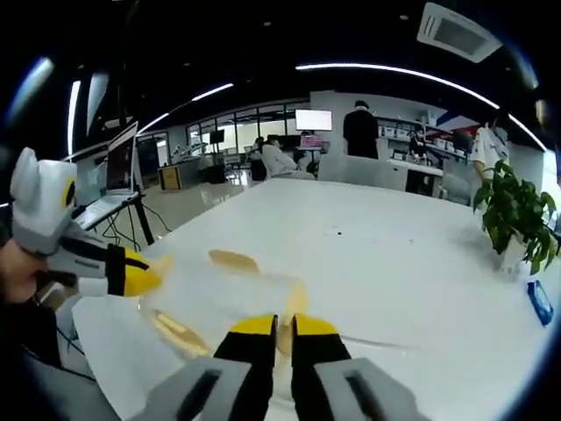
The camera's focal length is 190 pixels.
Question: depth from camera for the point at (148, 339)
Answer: 0.188m

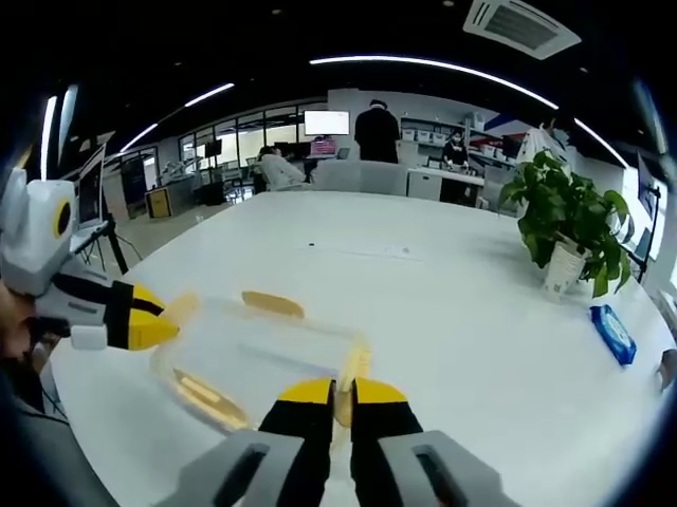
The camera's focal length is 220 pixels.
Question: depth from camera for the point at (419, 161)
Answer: 3.931m

